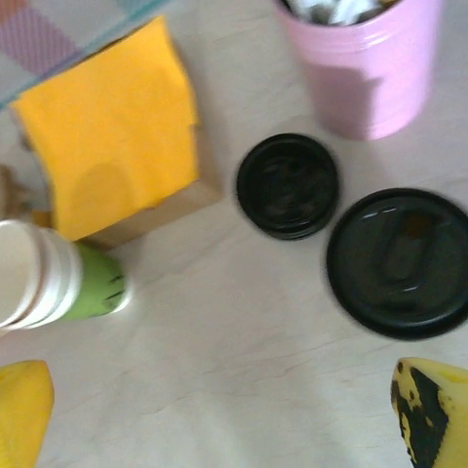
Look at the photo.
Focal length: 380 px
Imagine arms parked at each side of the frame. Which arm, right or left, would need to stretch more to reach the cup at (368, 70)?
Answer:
left
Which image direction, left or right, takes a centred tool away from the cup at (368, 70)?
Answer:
left
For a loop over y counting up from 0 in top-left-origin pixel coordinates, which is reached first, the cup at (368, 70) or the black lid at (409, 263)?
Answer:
the cup
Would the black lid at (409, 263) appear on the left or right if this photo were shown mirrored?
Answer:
left
